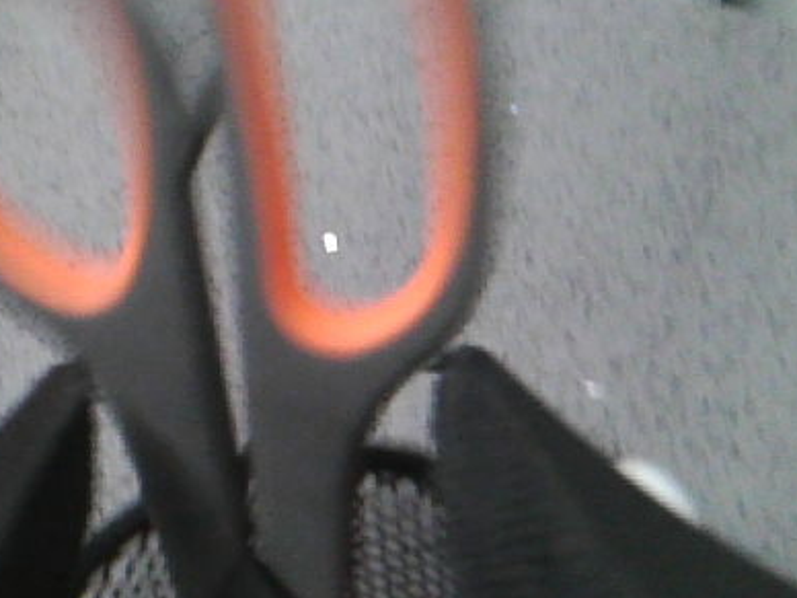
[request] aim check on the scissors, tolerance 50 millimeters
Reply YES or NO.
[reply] YES
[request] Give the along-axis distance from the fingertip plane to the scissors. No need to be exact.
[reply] about 15 millimeters
